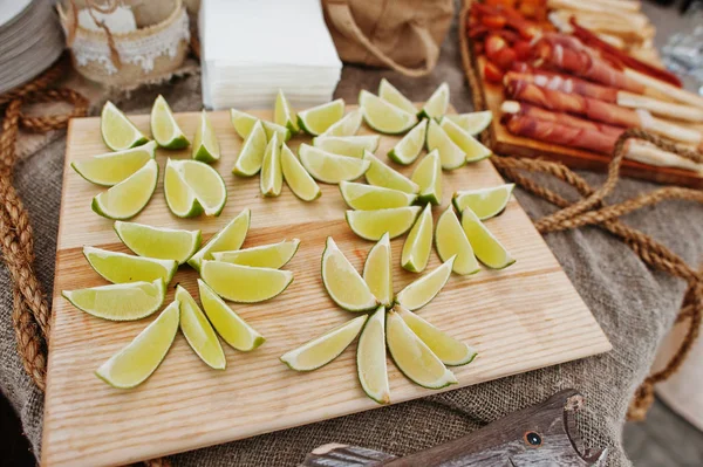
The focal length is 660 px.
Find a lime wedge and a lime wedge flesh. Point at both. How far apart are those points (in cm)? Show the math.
Lime wedge: at (120, 300), depth ≈ 35.4 cm
Lime wedge flesh: at (374, 358), depth ≈ 35.9 cm
Gap across the image ≈ 14.1 cm
Depth gap = 35.9 - 35.4 = 0.5 cm
Distance = sqrt(gap across the image^2 + depth gap^2) = sqrt(14.1^2 + 0.5^2) = 14.1 cm
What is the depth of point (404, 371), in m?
0.362
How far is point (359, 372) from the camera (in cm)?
35.6
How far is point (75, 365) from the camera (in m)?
0.337
